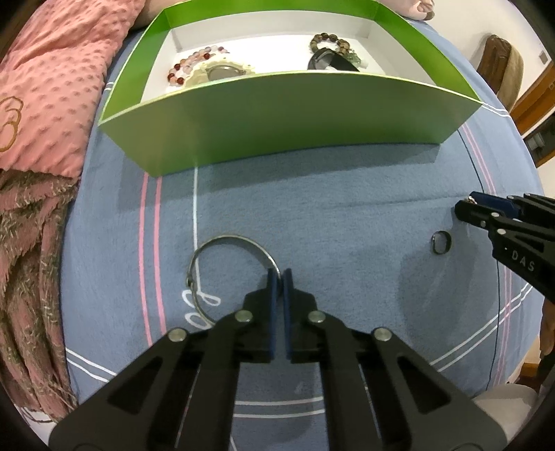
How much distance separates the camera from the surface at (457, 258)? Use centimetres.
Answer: About 13.5 cm.
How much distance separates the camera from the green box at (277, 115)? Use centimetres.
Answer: About 11.0 cm.
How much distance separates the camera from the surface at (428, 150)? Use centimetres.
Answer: About 16.1 cm.
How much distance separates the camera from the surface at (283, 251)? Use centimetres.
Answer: About 13.5 cm.
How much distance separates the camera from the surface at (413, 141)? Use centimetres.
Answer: About 15.6 cm.
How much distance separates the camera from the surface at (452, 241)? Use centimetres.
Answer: About 13.8 cm.
